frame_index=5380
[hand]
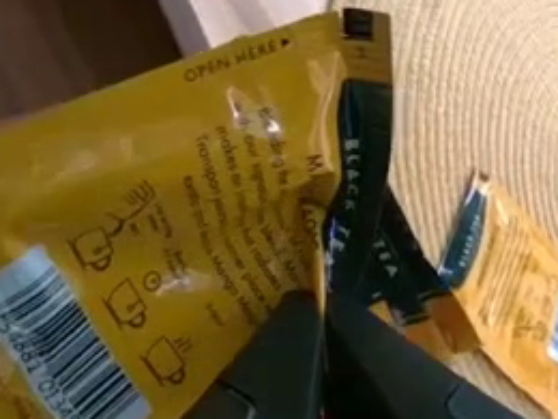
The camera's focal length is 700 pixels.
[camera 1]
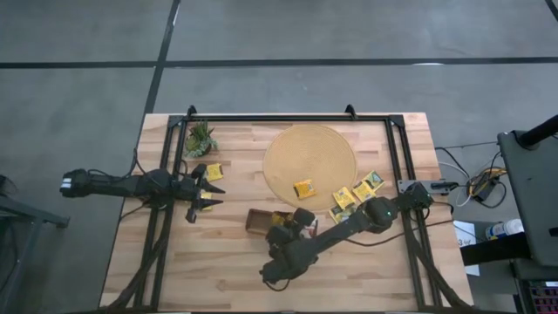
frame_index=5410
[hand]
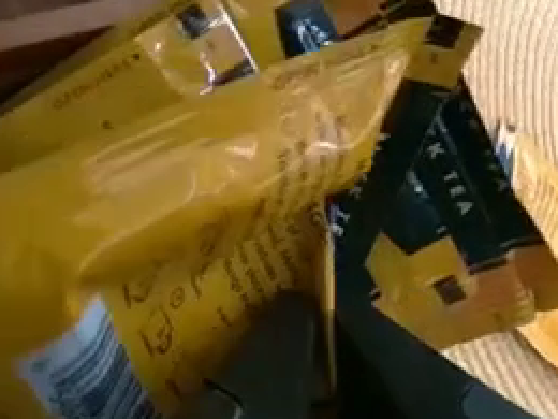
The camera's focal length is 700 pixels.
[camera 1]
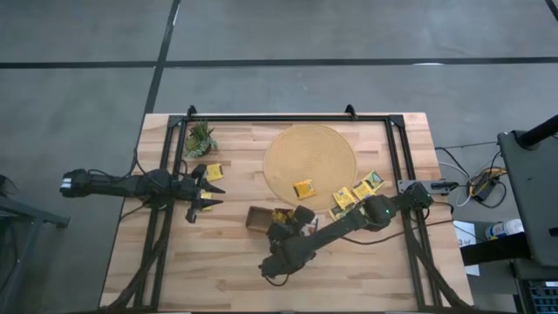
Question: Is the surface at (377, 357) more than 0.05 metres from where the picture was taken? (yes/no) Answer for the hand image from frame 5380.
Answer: Yes

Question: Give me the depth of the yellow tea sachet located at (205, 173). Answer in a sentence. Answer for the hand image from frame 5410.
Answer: The range from the camera to the yellow tea sachet located at (205, 173) is 0.094 metres.

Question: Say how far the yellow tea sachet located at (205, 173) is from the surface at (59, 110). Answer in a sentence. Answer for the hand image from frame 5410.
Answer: The distance from the yellow tea sachet located at (205, 173) to the surface at (59, 110) is 0.029 metres.

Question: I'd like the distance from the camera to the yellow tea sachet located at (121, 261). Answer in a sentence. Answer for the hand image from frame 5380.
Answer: From where the picture was taken, the yellow tea sachet located at (121, 261) is about 0.107 metres away.

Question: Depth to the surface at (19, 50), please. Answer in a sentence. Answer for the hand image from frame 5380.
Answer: The distance from the camera to the surface at (19, 50) is 0.175 metres.

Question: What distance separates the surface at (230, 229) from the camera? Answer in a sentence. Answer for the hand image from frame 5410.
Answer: Relative to the camera, the surface at (230, 229) sits at a depth of 0.096 metres.

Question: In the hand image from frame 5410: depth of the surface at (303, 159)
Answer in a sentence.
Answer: In camera coordinates, the surface at (303, 159) has a depth of 0.099 metres.

